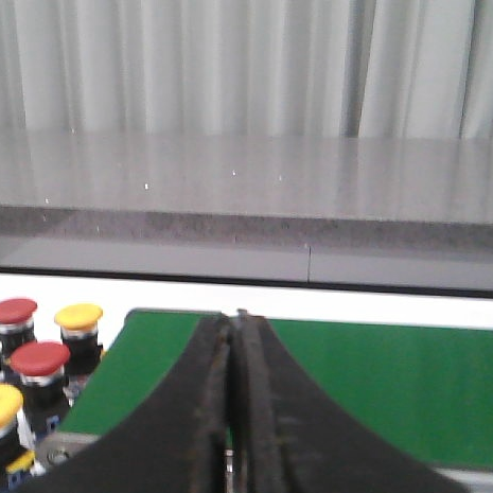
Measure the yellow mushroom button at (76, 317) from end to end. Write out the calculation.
True size ≈ 3.5 cm
Opposite edges: (55, 317), (101, 317)
Size in the image = 101 - 55 = 46 px
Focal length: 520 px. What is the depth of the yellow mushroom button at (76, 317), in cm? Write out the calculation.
Depth = focal length × true size / size in the image = 520 × 3.5 / 46 = 39.6 cm
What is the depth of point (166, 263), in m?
0.644
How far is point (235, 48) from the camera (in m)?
1.144
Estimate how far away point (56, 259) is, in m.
0.667
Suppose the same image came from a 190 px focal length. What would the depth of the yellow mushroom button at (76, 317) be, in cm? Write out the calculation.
Depth = focal length × true size / size in the image = 190 × 3.5 / 46 = 14.5 cm
